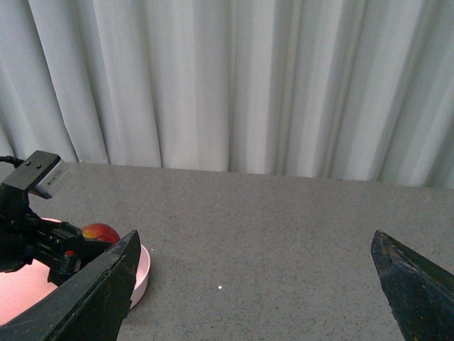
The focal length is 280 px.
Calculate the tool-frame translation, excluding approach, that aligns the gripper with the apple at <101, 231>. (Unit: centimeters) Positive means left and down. (18.1, 19.2)
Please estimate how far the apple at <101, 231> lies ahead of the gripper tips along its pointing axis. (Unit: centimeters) 21.8
